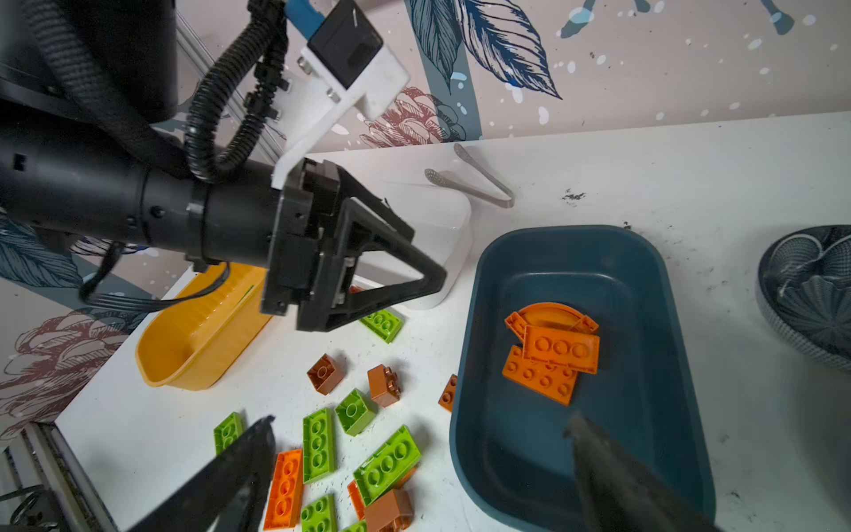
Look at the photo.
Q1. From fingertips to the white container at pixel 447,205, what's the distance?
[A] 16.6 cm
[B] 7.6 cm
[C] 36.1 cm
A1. C

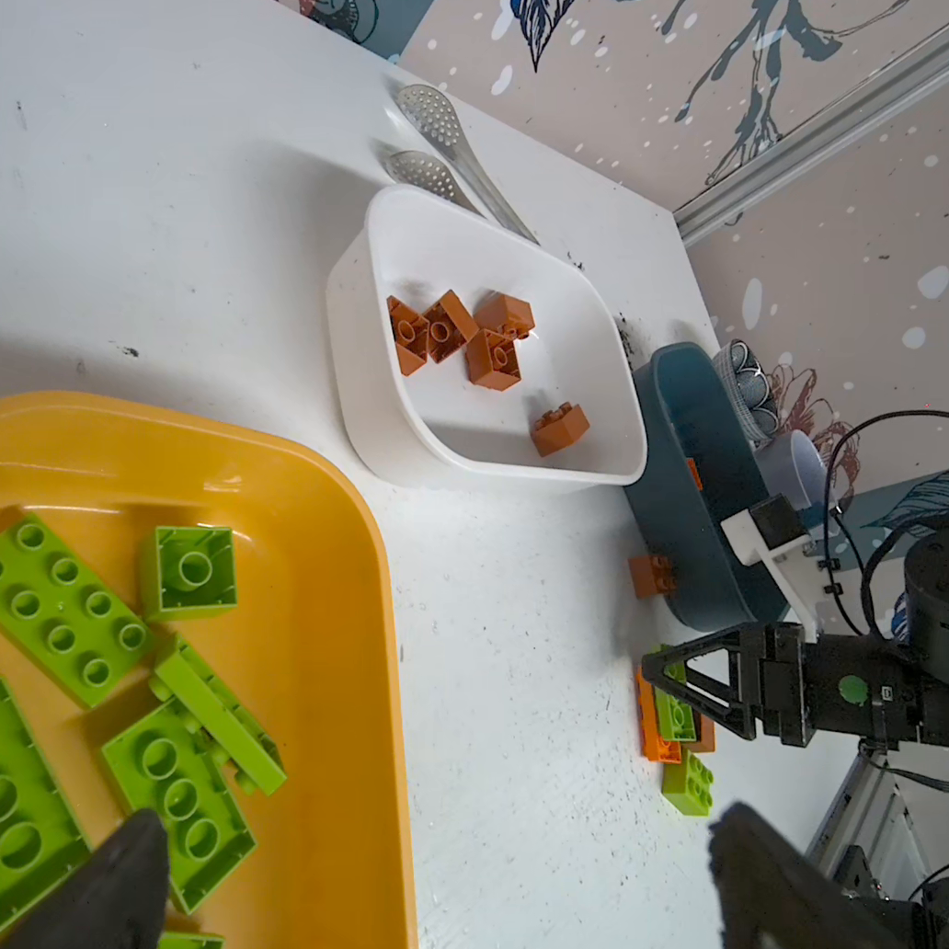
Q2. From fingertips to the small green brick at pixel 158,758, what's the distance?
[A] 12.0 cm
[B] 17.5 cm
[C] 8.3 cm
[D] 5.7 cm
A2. B

